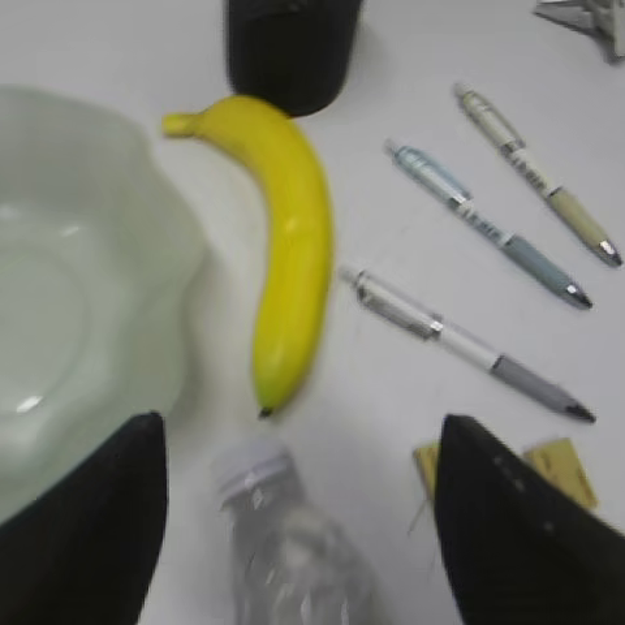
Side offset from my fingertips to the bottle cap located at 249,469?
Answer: left 19 millimeters
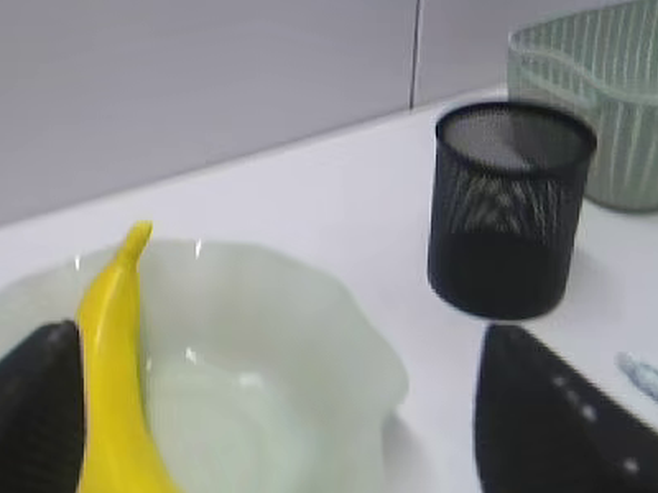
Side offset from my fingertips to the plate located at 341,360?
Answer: right 34 millimeters
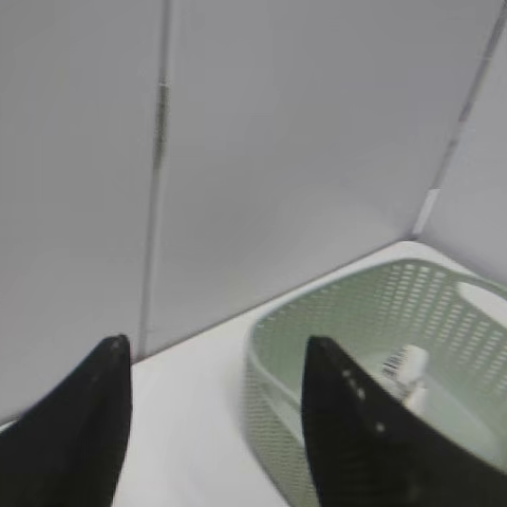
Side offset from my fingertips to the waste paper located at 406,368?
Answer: right 154 millimeters
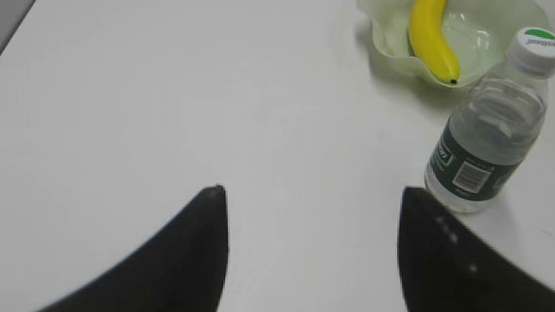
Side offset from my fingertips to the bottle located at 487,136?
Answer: right 128 millimeters
